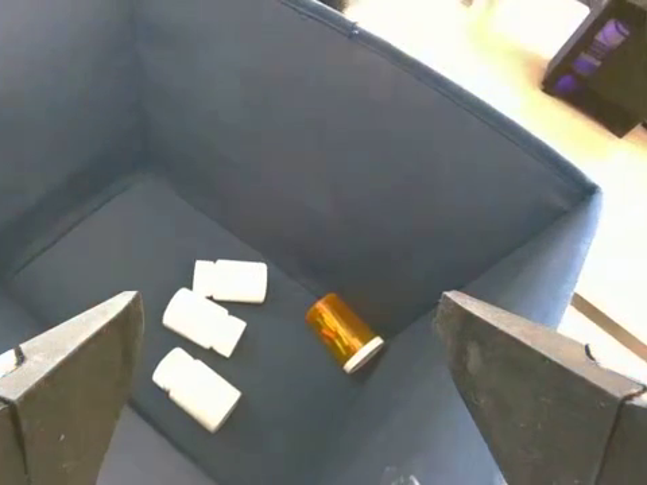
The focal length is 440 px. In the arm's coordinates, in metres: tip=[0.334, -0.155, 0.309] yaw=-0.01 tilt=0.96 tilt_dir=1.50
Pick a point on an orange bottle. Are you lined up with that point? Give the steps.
Orange bottle: at (343, 330)
Where the gripper would land if lowered vertically: (240, 470)
Error right in the picture ~ 0.092 m
Error up in the picture ~ 0.117 m
Picture right, in the arm's axes = (cos(yaw), sin(yaw)) = (cos(-0.01), sin(-0.01)) = (1.000, -0.010)
Picture up, in the arm's axes = (-sin(yaw), cos(yaw)) = (0.010, 1.000)
Move = error right * picture right + error up * picture up = 0.092 * (1.000, -0.010) + 0.117 * (0.010, 1.000) = (0.093, 0.116) m
New position = tip + move = (0.334, -0.155) + (0.093, 0.116) = (0.427, -0.039) m
Distance to move = sqrt(0.093**2 + 0.116**2) = 0.149 m
Lined up (within 0.02 m)? 0.149 >= 0.02, so no
